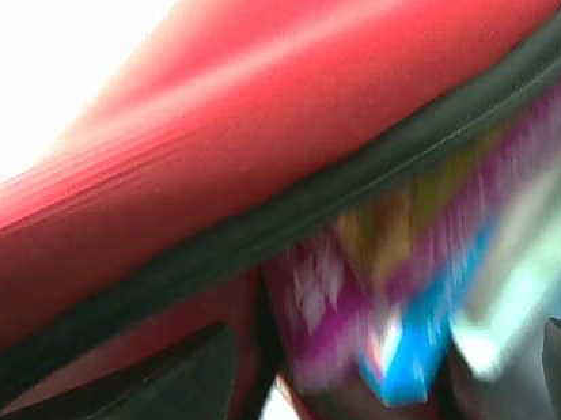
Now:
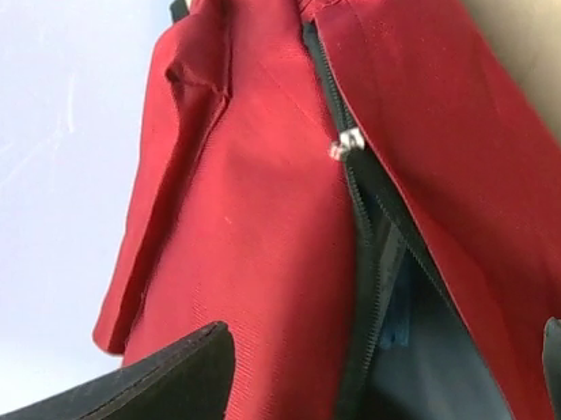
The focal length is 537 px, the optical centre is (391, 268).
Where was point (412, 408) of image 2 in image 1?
out of view
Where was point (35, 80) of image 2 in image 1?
out of view
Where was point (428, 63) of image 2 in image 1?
out of view
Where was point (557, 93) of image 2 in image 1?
out of view
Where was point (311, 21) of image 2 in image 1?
out of view
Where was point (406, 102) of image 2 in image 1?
out of view
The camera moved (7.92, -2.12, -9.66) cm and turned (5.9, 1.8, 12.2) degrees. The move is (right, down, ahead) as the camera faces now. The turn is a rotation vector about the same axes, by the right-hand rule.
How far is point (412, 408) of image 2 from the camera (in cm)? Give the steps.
Same point in image 1: out of view, so can't triangulate
Estimated depth ≈ 34.8 cm
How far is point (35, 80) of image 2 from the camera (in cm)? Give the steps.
Same point in image 1: out of view, so can't triangulate
Estimated depth ≈ 57.2 cm
